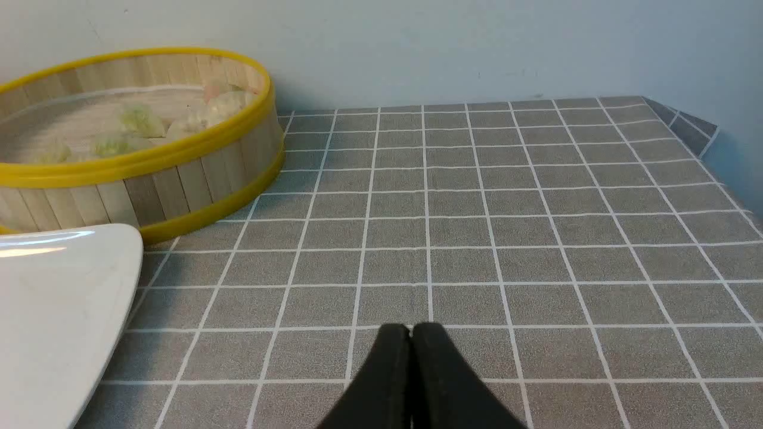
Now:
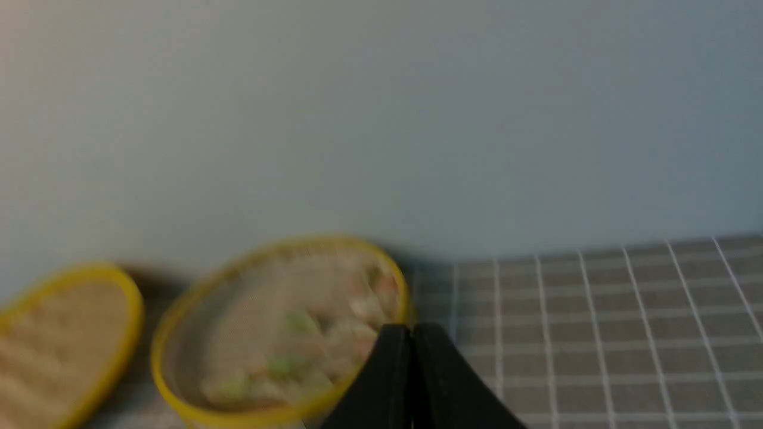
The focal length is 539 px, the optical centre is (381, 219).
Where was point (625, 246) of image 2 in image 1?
[511, 102]
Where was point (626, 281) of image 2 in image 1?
[509, 125]
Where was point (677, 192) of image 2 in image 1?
[563, 35]
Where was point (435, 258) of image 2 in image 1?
[316, 105]
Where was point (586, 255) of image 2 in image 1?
[472, 106]
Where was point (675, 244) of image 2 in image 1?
[557, 100]
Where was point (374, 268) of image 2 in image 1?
[242, 83]
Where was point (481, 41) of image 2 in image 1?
out of view
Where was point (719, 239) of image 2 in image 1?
[599, 98]
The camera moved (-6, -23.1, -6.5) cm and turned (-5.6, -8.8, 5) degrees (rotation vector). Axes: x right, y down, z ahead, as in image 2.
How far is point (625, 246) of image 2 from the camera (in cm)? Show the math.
Match in image 1: (511, 102)
Lens distortion: small
Without the rotation = (511, 102) rotated by (5.6, 8.8, -5) degrees = (594, 22)
Parallax in y = 22 − 246 = -224 px
Pixels from centre = 22 − 219 = -197 px
Depth = (focal length × move down − pixels from centre × move ahead) ÷ parallax = (539 × (-23.1) − (-197) × (-6.5)) ÷ (-224) = (-12450.9 − 1280.5) ÷ (-224) = -13731.4 ÷ (-224) = 61.3 cm
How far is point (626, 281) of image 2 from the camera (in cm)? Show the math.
Match in image 1: (509, 125)
Lens distortion: small
Without the rotation = (509, 125) rotated by (5.6, 8.8, -5) degrees = (593, 48)
Parallax in y = 48 − 281 = -233 px
Pixels from centre = 48 − 219 = -171 px
Depth = (focal length × move down − pixels from centre × move ahead) ÷ parallax = (539 × (-23.1) − (-171) × (-6.5)) ÷ (-233) = (-12450.9 − 1111.5) ÷ (-233) = -13562.4 ÷ (-233) = 58.2 cm
